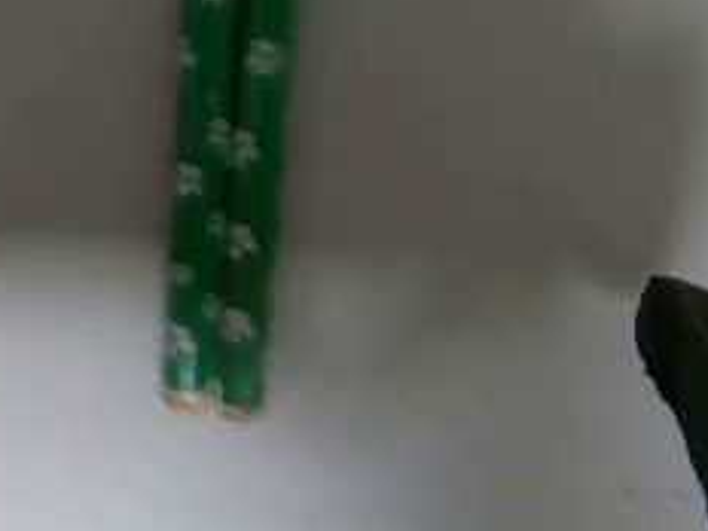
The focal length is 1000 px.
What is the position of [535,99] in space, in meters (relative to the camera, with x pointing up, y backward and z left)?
(0.023, -0.147, -0.024)

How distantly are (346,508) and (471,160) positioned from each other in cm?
6.1

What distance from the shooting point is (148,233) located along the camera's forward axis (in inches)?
5.82

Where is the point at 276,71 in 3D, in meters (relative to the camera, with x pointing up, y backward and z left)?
(0.026, -0.138, 0.011)

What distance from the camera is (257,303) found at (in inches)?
5.83

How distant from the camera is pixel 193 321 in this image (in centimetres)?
14.8

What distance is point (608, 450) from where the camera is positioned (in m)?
0.165

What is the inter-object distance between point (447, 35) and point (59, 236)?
6.3cm

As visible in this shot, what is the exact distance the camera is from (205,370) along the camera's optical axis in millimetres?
151

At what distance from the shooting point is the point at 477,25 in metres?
0.142

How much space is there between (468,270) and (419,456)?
32 mm

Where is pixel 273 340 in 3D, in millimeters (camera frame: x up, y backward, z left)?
(-12, -155, 13)

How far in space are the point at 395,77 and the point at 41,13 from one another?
0.050m

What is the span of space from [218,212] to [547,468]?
0.224 feet

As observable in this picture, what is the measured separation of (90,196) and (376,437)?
0.195 ft

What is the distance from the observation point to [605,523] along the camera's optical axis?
17.0 centimetres

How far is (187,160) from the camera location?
141mm

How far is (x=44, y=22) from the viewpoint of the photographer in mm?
136
